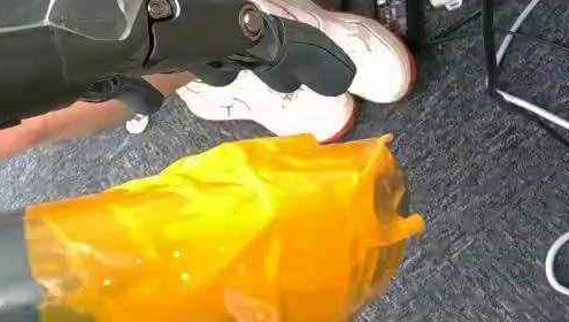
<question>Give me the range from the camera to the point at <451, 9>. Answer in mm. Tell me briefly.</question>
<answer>The camera sees the point at <451, 9> at a depth of 656mm.</answer>
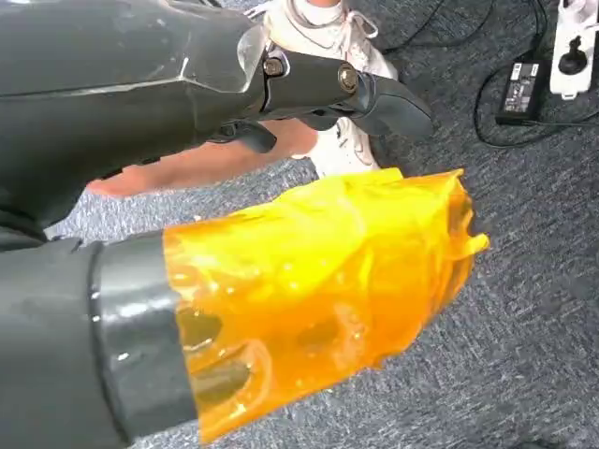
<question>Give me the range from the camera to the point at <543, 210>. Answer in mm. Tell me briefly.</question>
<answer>The camera sees the point at <543, 210> at a depth of 524mm.</answer>
